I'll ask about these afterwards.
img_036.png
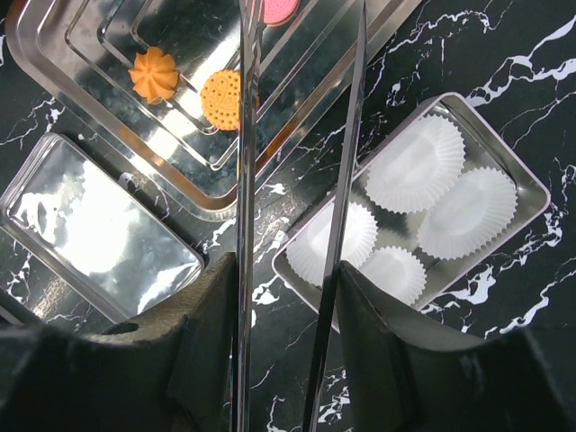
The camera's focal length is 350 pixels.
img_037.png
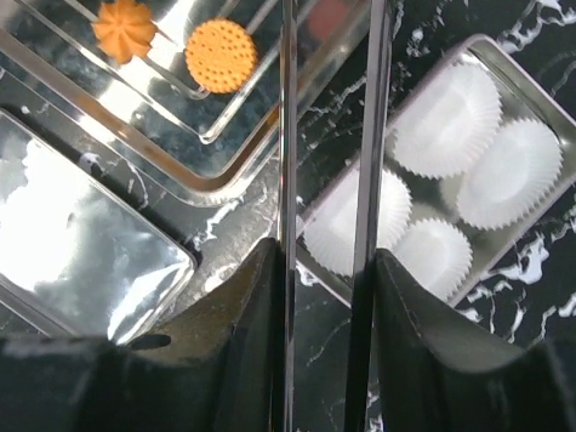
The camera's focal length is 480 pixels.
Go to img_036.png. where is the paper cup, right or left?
right
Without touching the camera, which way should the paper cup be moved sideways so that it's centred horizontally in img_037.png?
left
